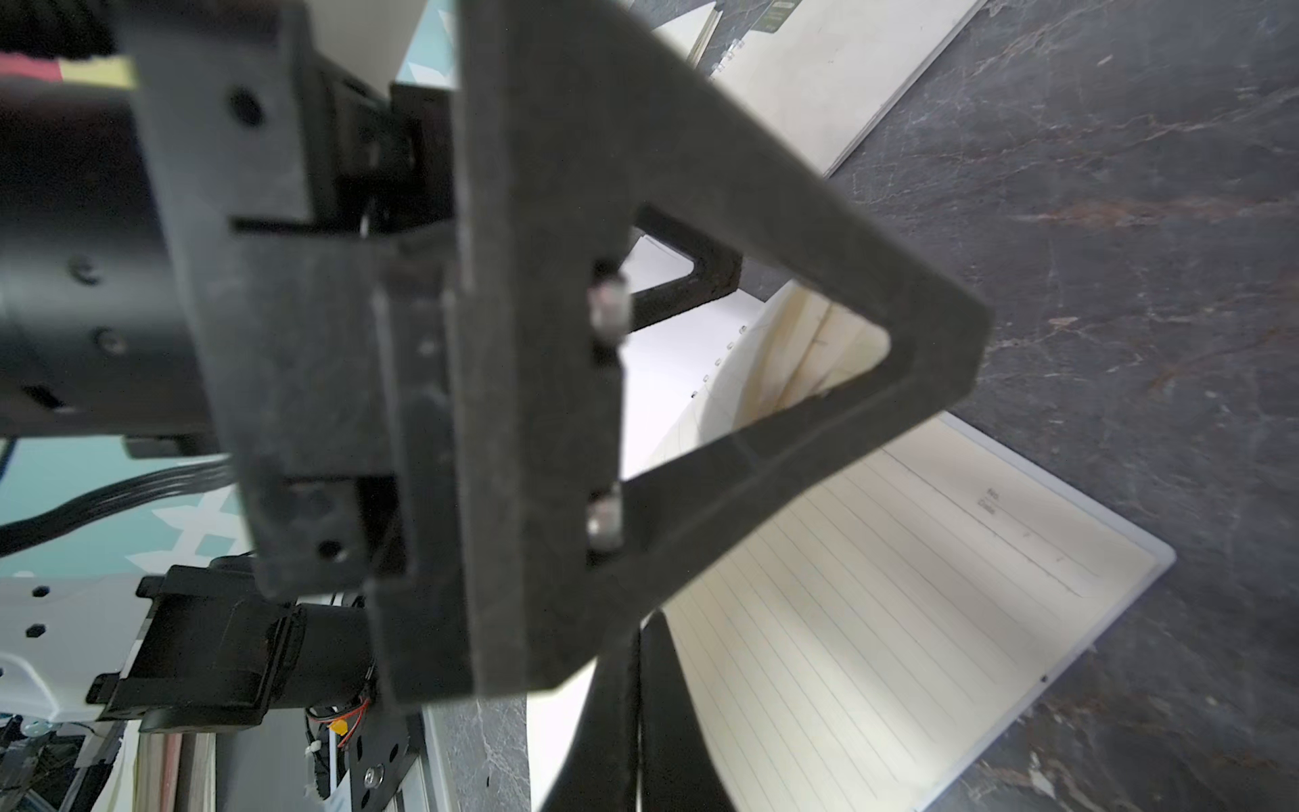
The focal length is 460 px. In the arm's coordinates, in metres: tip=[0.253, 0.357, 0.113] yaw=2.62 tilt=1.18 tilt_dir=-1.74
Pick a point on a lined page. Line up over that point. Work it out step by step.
Lined page: pixel (873, 635)
Spot straight below the gripper: (828, 682)
Offset right in the image ≈ 0.018 m
Offset up in the image ≈ 0.013 m
Image right, in the arm's axes = (cos(yaw), sin(yaw)) = (cos(2.62), sin(2.62)) = (-0.867, 0.498)
Image up, in the arm's axes = (-sin(yaw), cos(yaw)) = (-0.498, -0.867)
Move = offset right × image right + offset up × image up = 0.018 × (-0.867, 0.498) + 0.013 × (-0.498, -0.867) = (-0.022, -0.002) m
Target = tip + move = (0.253, 0.357) + (-0.022, -0.002) = (0.231, 0.355) m
Distance to move = √((-0.022)² + (-0.002)²) = 0.022 m
Lined up already (within 0.02 m)? 0.022 ≥ 0.02, so no
